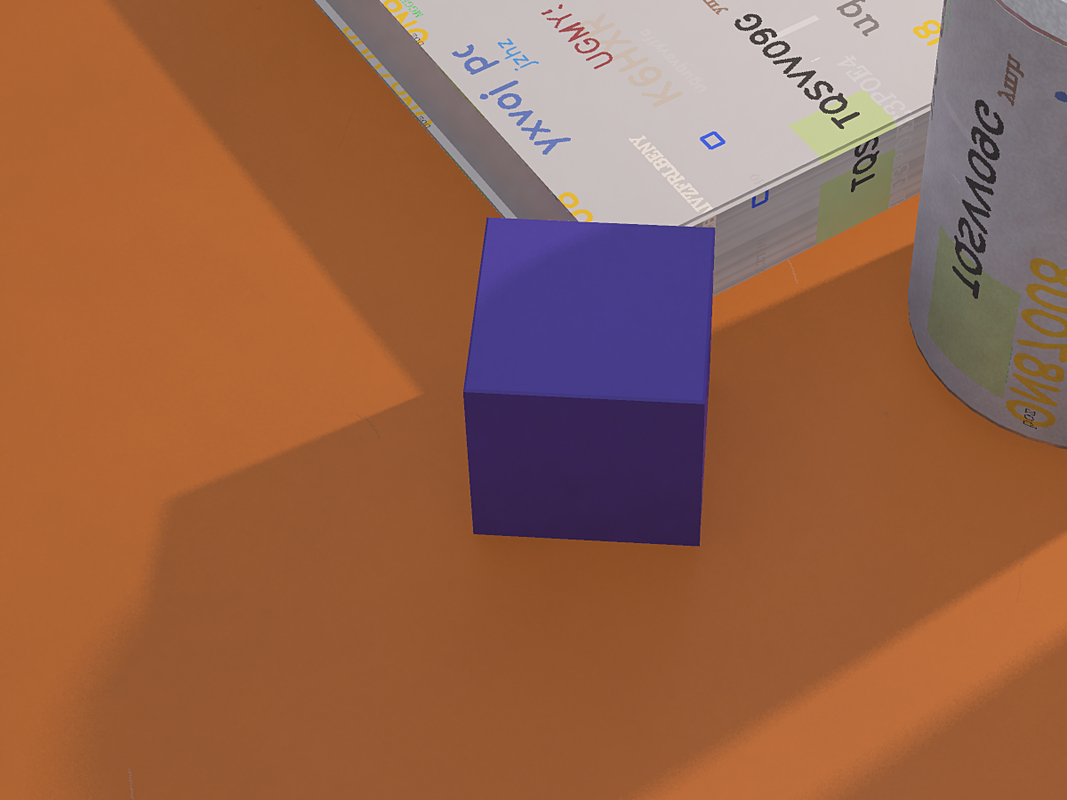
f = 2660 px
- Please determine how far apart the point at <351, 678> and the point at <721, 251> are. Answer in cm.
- around 12.0 cm
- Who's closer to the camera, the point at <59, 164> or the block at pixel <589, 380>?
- the block at pixel <589, 380>
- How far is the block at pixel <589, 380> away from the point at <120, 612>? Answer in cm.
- around 10.2 cm
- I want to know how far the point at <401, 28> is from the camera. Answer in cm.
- around 57.7 cm
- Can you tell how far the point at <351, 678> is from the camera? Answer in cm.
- around 49.3 cm
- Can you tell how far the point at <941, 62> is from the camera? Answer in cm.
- around 48.6 cm
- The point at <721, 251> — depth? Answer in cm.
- around 54.2 cm
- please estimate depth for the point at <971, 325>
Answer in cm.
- around 50.9 cm
